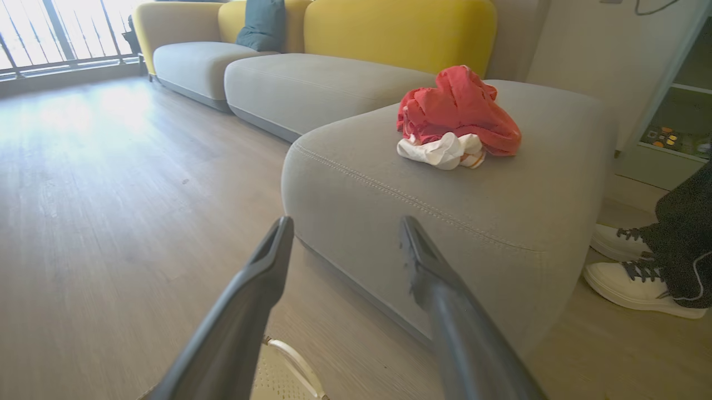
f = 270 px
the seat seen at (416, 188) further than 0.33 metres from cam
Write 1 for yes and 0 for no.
1
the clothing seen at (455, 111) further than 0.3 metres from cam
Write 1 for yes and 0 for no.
1
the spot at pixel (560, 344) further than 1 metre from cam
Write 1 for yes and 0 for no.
0
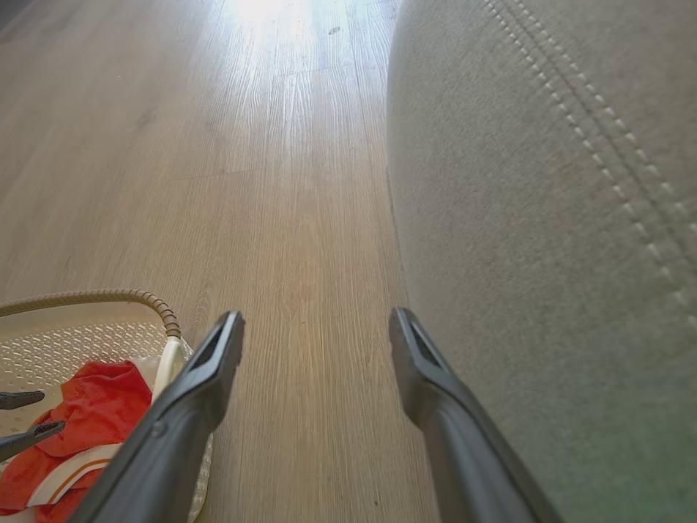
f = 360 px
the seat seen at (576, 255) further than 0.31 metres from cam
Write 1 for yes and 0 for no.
0
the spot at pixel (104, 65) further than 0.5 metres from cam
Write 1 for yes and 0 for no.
1
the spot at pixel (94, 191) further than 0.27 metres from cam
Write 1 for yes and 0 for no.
1
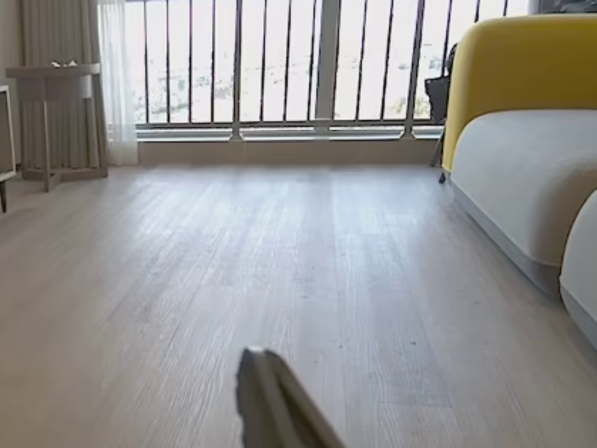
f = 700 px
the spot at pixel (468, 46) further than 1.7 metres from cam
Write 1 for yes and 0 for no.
1
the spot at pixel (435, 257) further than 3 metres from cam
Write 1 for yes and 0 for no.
0
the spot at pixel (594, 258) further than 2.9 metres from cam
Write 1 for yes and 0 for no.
0
